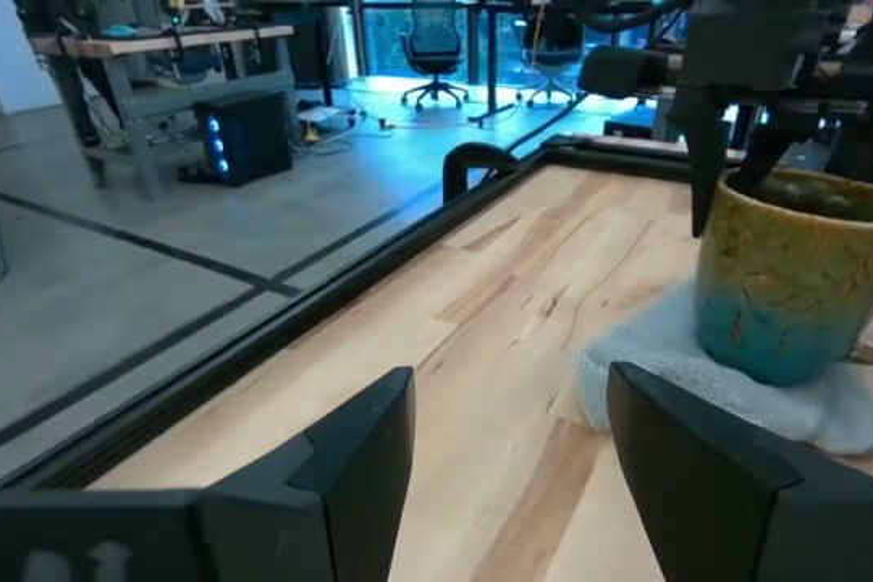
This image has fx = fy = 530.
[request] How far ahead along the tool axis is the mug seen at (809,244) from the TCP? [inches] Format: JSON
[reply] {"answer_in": 6.1}
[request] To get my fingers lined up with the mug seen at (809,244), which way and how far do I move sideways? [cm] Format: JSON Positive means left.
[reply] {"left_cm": -16.3}
